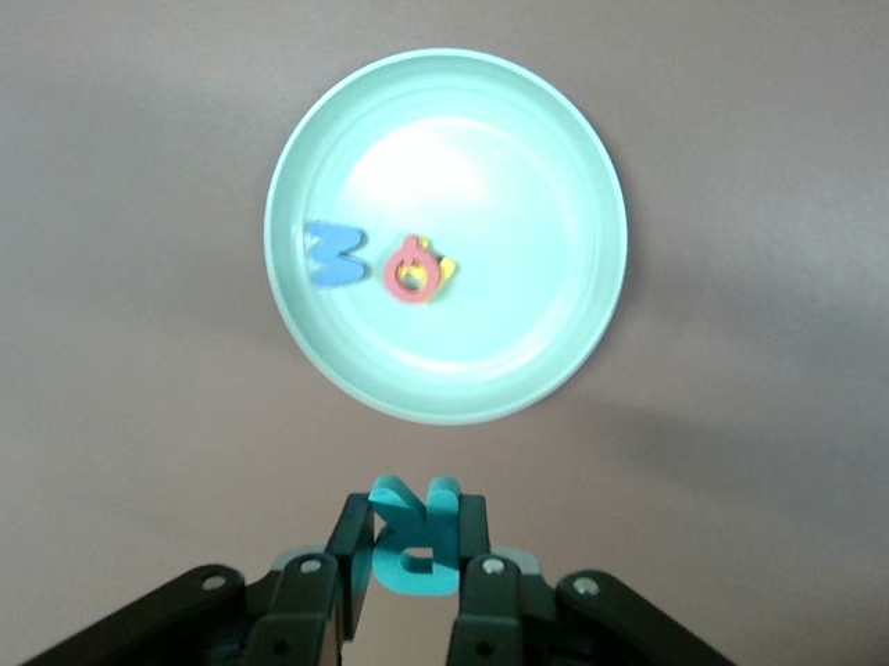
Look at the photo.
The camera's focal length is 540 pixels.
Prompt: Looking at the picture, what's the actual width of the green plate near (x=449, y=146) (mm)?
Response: The green plate near (x=449, y=146) is roughly 196 millimeters across.

